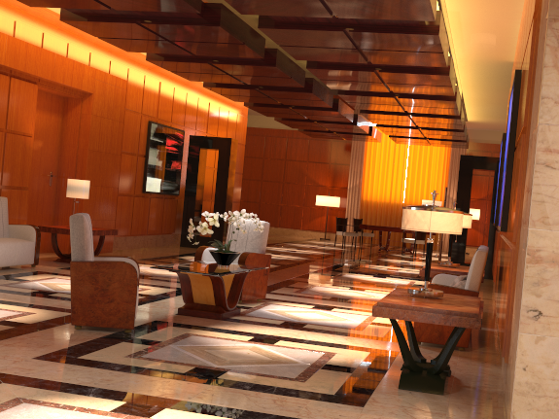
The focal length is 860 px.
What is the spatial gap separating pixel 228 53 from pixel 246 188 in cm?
1844

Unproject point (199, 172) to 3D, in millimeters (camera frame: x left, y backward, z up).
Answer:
(1782, -19212, 824)

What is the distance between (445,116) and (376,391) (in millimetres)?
13285

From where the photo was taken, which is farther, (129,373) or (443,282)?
(443,282)

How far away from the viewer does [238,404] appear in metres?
5.11

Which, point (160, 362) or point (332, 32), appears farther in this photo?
point (332, 32)

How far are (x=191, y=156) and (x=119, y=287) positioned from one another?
12.1 meters

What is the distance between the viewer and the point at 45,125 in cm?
1402

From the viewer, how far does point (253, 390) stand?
554 cm

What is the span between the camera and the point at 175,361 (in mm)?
6253

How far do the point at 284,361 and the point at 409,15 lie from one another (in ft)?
13.8

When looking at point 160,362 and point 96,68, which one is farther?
point 96,68

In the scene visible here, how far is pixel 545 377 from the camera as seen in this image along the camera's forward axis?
489 cm

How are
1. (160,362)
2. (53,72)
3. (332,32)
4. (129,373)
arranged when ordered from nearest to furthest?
(129,373) < (160,362) < (332,32) < (53,72)

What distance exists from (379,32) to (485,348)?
394 centimetres

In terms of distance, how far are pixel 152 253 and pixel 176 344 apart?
970 cm

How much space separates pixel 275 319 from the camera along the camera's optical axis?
351 inches

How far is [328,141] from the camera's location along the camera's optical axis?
30.2 m

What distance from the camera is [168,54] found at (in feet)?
44.9

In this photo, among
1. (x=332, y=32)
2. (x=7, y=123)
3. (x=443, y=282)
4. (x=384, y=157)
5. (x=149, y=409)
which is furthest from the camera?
(x=384, y=157)

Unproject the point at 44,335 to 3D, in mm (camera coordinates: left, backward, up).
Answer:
(1859, -6777, -998)

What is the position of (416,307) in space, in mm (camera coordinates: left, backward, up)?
(-920, -5797, -660)

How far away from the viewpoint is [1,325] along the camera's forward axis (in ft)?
23.3
